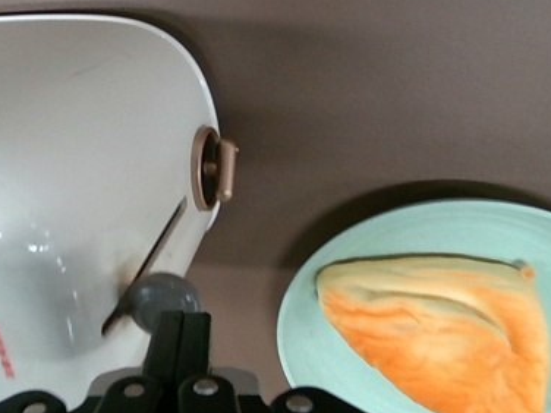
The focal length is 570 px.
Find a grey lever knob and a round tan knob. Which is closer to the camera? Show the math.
Grey lever knob: pixel (161, 298), depth ≈ 17.7 cm
Round tan knob: pixel (213, 169), depth ≈ 26.2 cm
Comparison: 17.7 < 26.2
Closer: grey lever knob
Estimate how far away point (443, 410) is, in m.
0.298
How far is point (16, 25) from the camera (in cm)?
27.6
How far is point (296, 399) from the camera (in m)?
0.104
